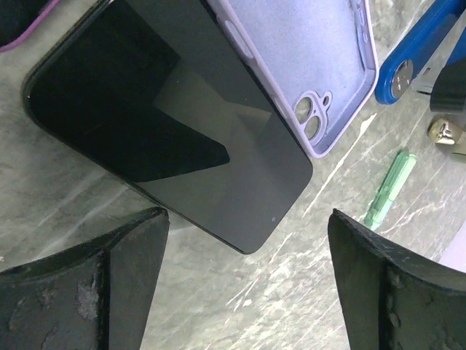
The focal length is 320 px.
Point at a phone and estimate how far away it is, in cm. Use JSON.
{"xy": [145, 94], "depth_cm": 11.9}
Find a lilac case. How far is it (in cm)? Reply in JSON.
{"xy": [302, 40], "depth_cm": 16.2}
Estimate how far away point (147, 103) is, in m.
0.122
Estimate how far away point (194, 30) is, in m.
0.122
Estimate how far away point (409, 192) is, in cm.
37.6
